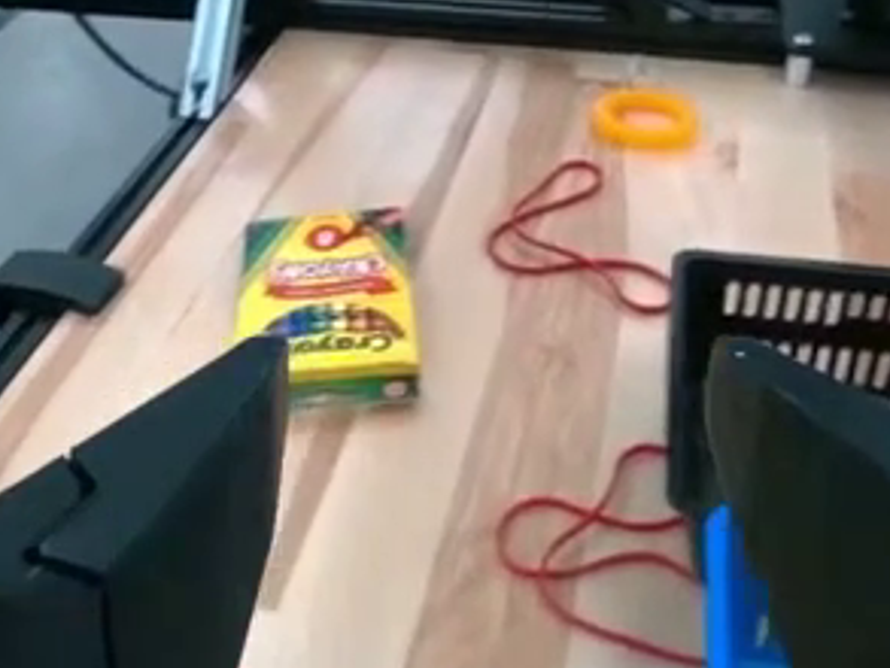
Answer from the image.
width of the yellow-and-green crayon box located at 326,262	71mm
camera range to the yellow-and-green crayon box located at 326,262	425mm
